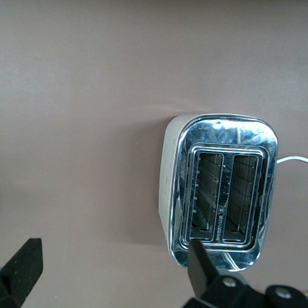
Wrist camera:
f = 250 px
Which way must you shift to be aligned with the toaster @ (222, 193): left or right? Answer in JSON. -> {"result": "right"}
how far forward must the claw go to be level with the toaster @ (222, 193)
Give it in mm. Answer in JSON. -> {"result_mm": 208}
